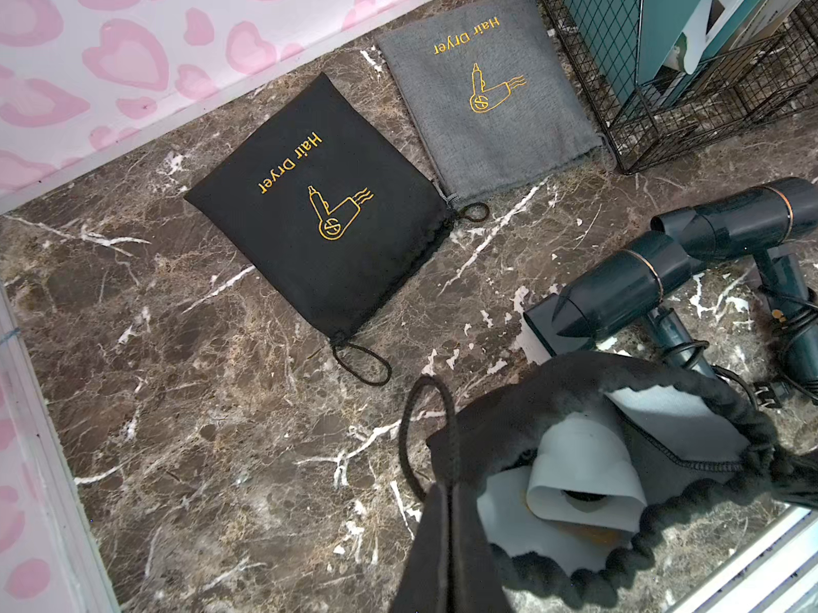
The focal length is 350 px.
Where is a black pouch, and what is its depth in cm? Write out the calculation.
Location: (334, 216)
Opposite edges: (280, 293), (415, 168)
Span in pixels = sqrt((415 - 280)**2 + (293 - 168)**2) = 184 px
Actual span ~ 19.8 cm
Distance = focal length * actual span / span in pixels = 350 * 19.8 / 184 = 37.7 cm
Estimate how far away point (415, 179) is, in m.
0.40
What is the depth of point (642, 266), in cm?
33.3
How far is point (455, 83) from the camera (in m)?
0.43
